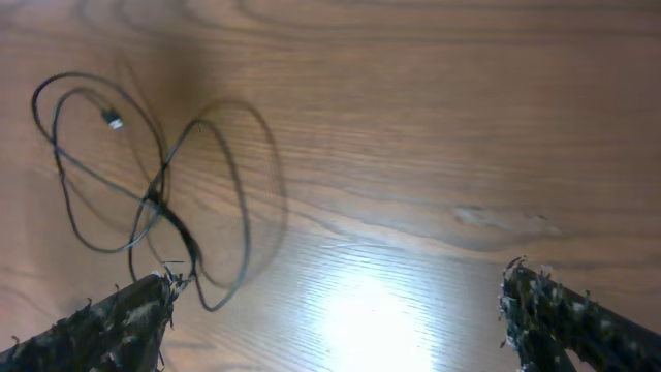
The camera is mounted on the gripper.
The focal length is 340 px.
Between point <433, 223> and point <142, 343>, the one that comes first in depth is point <142, 343>.
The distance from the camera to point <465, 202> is 0.30 m.
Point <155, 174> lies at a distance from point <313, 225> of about 0.24 m.
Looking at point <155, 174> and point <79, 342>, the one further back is point <155, 174>.
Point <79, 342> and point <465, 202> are 0.29 m apart.
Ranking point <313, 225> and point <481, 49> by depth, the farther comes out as point <313, 225>.
